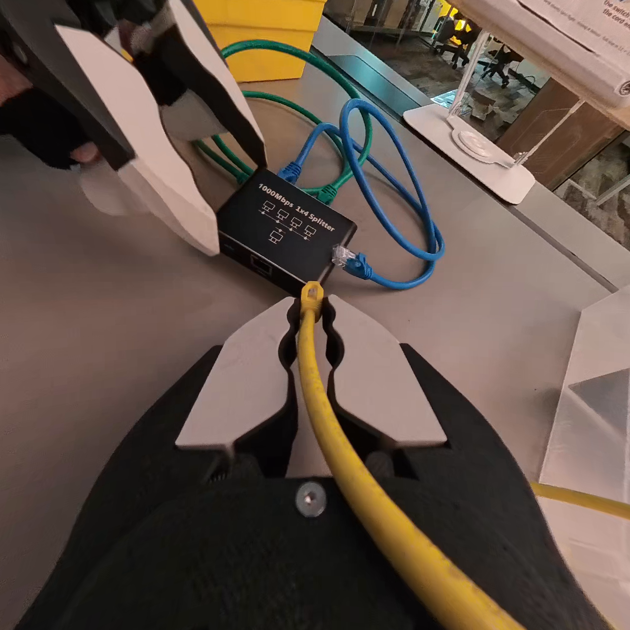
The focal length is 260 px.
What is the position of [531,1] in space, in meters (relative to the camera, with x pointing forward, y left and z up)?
(0.274, -0.224, 0.325)

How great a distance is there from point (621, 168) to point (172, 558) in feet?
20.967

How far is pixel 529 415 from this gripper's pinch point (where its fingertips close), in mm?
199

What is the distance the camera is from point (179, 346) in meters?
0.152

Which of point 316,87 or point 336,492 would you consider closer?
point 336,492

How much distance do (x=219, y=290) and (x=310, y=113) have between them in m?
0.255

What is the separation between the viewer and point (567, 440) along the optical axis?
185 mm

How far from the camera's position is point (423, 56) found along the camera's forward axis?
12.230 feet

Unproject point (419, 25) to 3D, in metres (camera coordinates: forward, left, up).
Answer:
(3.585, -1.417, 3.927)

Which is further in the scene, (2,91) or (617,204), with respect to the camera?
(617,204)

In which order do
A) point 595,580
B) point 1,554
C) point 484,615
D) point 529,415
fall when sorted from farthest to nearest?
point 529,415, point 595,580, point 1,554, point 484,615

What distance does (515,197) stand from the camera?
0.393 meters

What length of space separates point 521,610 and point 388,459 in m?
0.027

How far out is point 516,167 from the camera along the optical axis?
43.1 cm

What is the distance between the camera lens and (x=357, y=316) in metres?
0.112

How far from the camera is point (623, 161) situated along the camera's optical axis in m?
4.211

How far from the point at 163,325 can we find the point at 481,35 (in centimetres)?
49.1

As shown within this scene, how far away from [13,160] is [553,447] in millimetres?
422

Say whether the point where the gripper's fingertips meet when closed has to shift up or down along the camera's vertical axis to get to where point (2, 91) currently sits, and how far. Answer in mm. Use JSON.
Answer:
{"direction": "up", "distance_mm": 82}

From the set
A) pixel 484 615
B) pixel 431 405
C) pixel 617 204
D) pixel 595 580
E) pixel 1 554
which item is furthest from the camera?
pixel 617 204

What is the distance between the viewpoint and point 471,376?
207 millimetres

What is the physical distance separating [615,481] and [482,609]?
0.590ft

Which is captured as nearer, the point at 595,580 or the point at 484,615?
the point at 484,615

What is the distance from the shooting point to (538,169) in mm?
2075

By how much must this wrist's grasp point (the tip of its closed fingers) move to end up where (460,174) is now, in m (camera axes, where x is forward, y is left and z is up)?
(0.234, -0.210, 0.194)

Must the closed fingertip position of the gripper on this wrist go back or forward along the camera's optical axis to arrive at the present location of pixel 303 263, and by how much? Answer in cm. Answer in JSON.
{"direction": "forward", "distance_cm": 2.4}

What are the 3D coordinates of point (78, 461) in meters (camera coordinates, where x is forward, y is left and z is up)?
(0.116, 0.104, -0.064)
